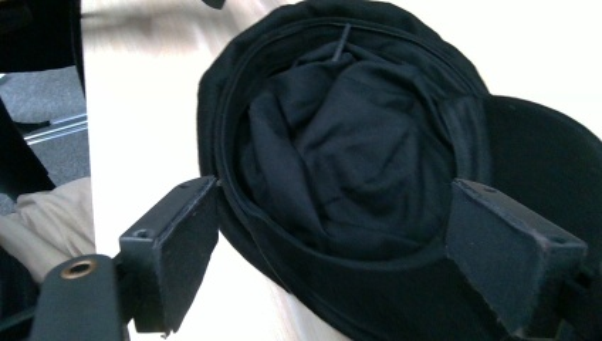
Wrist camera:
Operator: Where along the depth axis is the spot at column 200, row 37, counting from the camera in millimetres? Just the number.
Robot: 334
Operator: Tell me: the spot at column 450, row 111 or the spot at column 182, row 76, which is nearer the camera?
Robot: spot at column 450, row 111
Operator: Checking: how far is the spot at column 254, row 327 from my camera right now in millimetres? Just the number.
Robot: 180
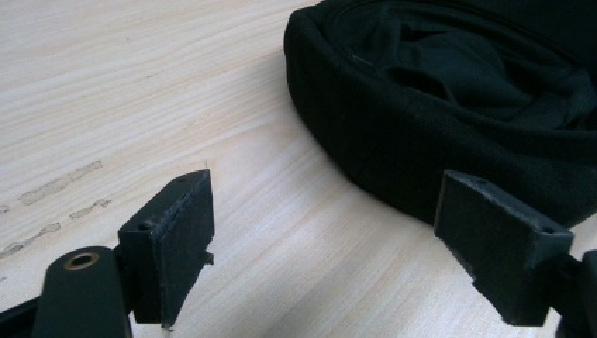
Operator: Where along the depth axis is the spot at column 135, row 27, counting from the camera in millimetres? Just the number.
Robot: 260
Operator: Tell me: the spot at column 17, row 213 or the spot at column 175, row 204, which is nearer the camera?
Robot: spot at column 175, row 204
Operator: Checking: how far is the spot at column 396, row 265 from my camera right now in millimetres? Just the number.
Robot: 158
